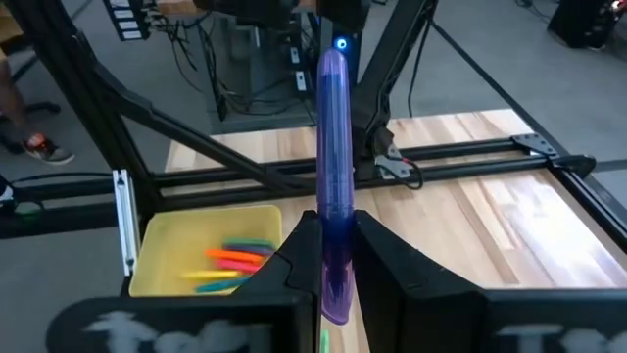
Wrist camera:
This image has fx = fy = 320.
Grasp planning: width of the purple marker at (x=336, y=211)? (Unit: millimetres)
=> Around 11 millimetres.
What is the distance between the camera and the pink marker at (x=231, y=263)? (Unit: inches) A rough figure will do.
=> Around 18 inches.
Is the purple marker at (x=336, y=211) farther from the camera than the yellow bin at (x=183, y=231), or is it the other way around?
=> The yellow bin.
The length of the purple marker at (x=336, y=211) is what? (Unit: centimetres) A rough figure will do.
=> Around 9 centimetres.
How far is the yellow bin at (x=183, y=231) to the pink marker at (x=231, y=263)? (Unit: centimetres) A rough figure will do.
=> Around 9 centimetres.
